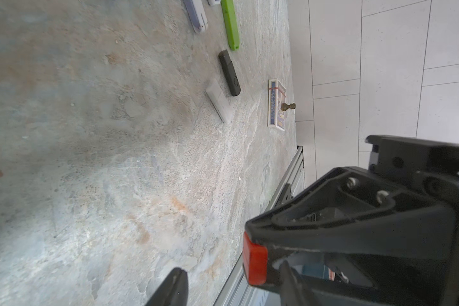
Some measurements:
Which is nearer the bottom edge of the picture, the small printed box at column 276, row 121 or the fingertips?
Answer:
The fingertips.
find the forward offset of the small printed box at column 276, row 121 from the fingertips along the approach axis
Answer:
31.3 centimetres.
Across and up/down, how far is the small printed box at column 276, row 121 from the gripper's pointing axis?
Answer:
Right by 7.6 centimetres, then down by 4.0 centimetres.
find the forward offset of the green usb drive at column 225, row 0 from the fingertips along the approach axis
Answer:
23.9 centimetres.
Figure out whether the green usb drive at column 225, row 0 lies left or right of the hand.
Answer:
Left.
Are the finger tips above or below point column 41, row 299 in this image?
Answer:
Above.
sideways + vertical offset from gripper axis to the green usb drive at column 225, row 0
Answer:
Left by 1.1 centimetres, then up by 12.6 centimetres.
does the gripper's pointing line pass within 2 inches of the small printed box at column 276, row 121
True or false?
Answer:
False.
